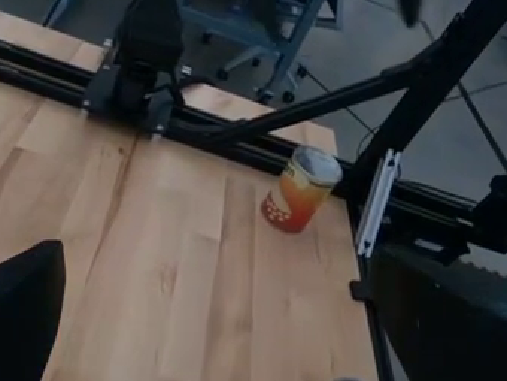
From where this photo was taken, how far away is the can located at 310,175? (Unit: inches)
23.3 in
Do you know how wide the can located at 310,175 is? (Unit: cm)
6.0 cm
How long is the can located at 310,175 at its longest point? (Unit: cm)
11.5 cm
